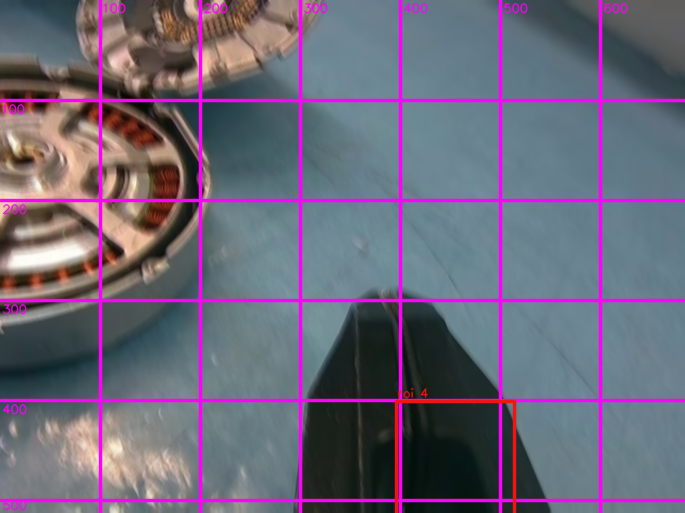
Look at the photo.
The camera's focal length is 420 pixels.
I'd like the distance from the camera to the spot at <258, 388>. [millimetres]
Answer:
130 millimeters
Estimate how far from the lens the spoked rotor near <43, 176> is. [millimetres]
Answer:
118 millimeters
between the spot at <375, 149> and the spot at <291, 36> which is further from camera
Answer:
The spot at <375, 149>
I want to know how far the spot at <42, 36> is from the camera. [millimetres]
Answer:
197 millimeters
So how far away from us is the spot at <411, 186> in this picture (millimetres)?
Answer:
208 millimeters
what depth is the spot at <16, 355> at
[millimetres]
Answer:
107 millimeters
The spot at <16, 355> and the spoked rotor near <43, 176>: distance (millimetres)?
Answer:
49 millimeters
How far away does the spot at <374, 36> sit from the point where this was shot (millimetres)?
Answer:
290 millimeters
